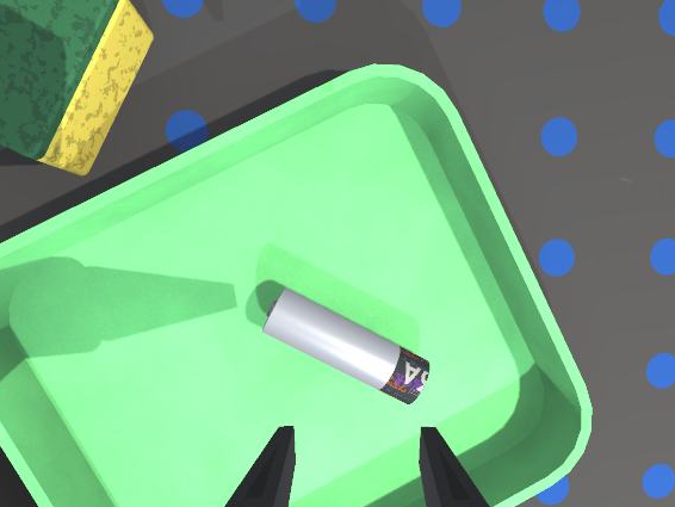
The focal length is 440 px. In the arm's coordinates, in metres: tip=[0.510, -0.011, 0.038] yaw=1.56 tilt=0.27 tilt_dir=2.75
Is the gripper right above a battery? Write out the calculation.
Battery: pixel (346, 346)
Spot straight below the gripper: (336, 357)
Offset right in the picture ≈ 0.004 m
Offset up in the picture ≈ 0.005 m
Picture right, in the arm's axes = (cos(yaw), sin(yaw)) = (cos(1.56), sin(1.56)) = (0.011, 1.000)
Picture up, in the arm's axes = (-sin(yaw), cos(yaw)) = (-1.000, 0.011)
Move = offset right × picture right + offset up × picture up = 0.004 × (0.011, 1.000) + 0.005 × (-1.000, 0.011) = (-0.005, 0.004) m
Goal = tip + move = (0.510, -0.011) + (-0.005, 0.004) = (0.505, -0.007) m
Length of the move = √((-0.005)² + 0.004²) = 0.006 m
Lined up (within 0.02 m)? 0.006 < 0.02, so yes
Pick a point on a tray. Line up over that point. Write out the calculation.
Tray: pixel (190, 378)
Spot straight below the gripper: (336, 357)
Offset right in the picture ≈ -0.064 m
Offset up in the picture ≈ -0.013 m
Picture right, in the arm's axes = (cos(yaw), sin(yaw)) = (cos(1.56), sin(1.56)) = (0.011, 1.000)
Picture up, in the arm's axes = (-sin(yaw), cos(yaw)) = (-1.000, 0.011)
Move = offset right × picture right + offset up × picture up = -0.064 × (0.011, 1.000) + (-0.013) × (-1.000, 0.011) = (0.012, -0.064) m
Goal = tip + move = (0.510, -0.011) + (0.012, -0.064) = (0.522, -0.075) m
Length of the move = √(0.012² + (-0.064)²) = 0.065 m
Lined up before the move (within 0.02 m)? 0.065 ≥ 0.02, so no
